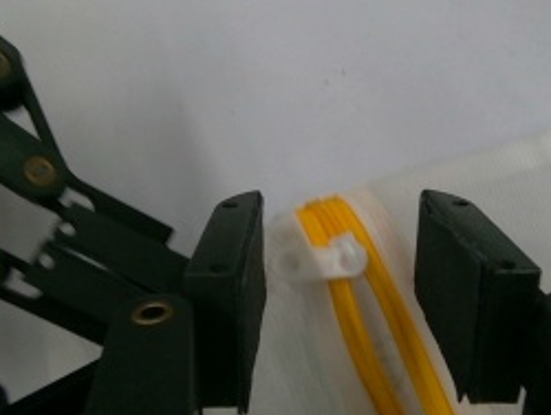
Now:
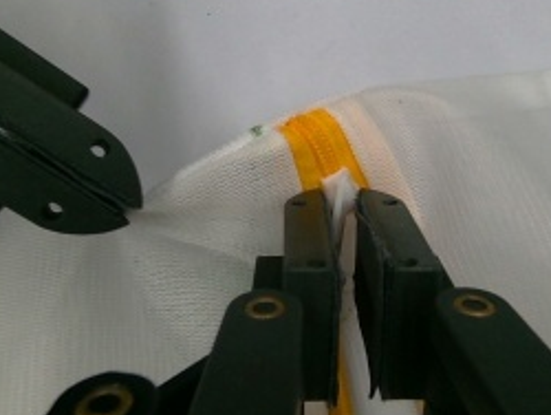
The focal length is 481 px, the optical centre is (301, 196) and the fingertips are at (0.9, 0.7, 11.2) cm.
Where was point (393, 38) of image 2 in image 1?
[397, 117]
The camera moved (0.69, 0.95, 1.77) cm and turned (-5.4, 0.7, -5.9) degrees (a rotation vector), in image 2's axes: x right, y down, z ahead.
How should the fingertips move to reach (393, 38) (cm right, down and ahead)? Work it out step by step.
In image 1: (397, 117)
Lens distortion: small
Without the rotation = (397, 117) rotated by (5.4, -0.7, 5.9) degrees = (403, 80)
Parallax in y = 80 - 38 = 42 px
Pixels from centre = 80 - 196 = -116 px
Depth = (focal length · move down - pixels from centre · move ahead) / parallax = (481 · 0.95 - (-116) · 1.77) / 42 = (456.95 - (-205.32)) / 42 = 662.27 / 42 = 15.8 cm
Right of the camera = (x - centre x) · depth / focal length = (393 - 301) · 15.8 / 481 = 3.0 cm
Down from the camera = (y - centre y) · depth / focal length = (38 - 196) · 15.8 / 481 = -5.2 cm
Offset = (right, down, depth) - fingertips = (3.0, -5.2, 15.8) - (0.9, 0.7, 11.2) = (2.1, -5.9, 4.6) cm
If I closed now, would that point be between the fingertips? no
